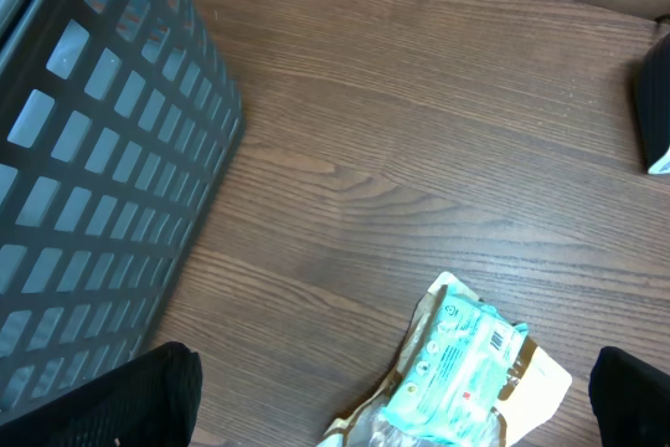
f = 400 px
How far in front of the end effector tip, along its axis, is the snack bag @ column 475, row 385?
1) 17.1 cm
2) 10.1 cm
=> 1)
Measure how far the snack bag @ column 475, row 385 sits above or below the gripper's centerline in the wrist view.
1) 19.5 cm up
2) 19.5 cm down
=> 2)
Which way is the grey slatted basket @ column 117, row 126 from the hand, and how far along each of the hand's axes?
1) 15.7 cm to the left, 2.2 cm down and 16.3 cm forward
2) 15.7 cm to the left, 2.2 cm up and 16.3 cm forward
3) 15.7 cm to the right, 2.2 cm down and 16.3 cm forward
4) 15.7 cm to the right, 2.2 cm up and 16.3 cm forward
=> 2)
